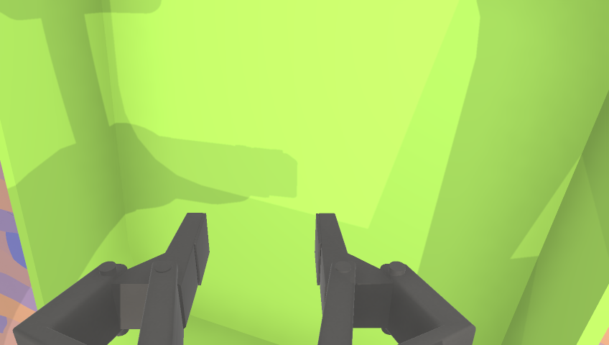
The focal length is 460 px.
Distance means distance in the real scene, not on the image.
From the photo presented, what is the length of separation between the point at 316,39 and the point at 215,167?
8.7cm

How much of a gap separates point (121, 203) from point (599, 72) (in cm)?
24.3

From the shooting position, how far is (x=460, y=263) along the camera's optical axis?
0.717ft

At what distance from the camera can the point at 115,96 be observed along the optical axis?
0.240 metres

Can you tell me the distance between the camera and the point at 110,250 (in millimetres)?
271

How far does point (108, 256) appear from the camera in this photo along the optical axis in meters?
0.270

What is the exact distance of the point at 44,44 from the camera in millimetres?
193

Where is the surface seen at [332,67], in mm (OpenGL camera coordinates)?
(12, 45, -197)

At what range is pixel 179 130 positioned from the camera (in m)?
0.237

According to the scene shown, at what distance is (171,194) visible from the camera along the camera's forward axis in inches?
10.14

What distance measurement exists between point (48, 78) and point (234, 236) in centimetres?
11.9

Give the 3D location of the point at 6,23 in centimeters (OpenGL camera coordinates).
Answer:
(-11.3, 5.6, -17.5)

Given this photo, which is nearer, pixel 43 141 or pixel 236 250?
pixel 43 141

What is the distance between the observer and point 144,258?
0.288 meters

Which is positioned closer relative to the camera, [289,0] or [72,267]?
[289,0]

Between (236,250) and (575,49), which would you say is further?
(236,250)

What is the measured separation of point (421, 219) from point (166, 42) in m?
0.146
